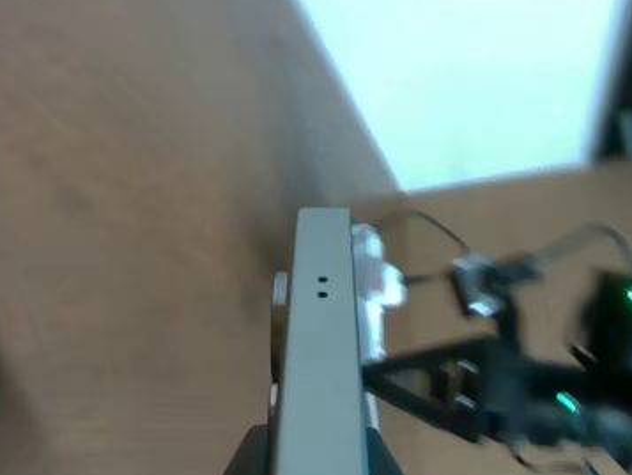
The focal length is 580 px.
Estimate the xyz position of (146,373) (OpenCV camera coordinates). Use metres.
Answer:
(-0.093, 0.074, 0.314)

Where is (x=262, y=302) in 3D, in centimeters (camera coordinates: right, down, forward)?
(-4.3, 5.3, 47.3)

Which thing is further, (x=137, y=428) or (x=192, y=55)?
(x=192, y=55)

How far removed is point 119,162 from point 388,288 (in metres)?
0.455

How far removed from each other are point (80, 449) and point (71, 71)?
7.04 inches

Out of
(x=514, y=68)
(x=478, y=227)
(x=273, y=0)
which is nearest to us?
(x=273, y=0)

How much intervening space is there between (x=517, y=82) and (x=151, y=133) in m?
0.648

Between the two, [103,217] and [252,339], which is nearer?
[103,217]

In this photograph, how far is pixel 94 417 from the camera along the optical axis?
27.2cm

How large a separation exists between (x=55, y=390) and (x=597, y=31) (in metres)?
0.752

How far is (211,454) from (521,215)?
87.1cm

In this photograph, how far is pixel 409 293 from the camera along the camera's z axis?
112.4cm

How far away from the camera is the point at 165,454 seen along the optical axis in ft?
1.056

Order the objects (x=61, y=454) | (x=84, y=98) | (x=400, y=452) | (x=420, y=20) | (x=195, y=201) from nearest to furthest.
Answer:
(x=61, y=454), (x=84, y=98), (x=195, y=201), (x=420, y=20), (x=400, y=452)

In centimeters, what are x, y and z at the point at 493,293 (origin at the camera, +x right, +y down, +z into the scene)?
(12.6, 4.0, 40.6)

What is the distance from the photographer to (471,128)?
95.6 centimetres

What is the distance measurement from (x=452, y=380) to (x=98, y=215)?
226mm

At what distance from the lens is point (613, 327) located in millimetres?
369

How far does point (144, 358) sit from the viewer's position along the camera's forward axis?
1.028 feet

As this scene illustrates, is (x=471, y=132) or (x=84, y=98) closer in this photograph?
(x=84, y=98)

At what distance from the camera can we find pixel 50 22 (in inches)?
10.85

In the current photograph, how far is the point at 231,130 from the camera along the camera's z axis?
1.494 ft

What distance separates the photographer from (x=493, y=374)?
0.349 metres
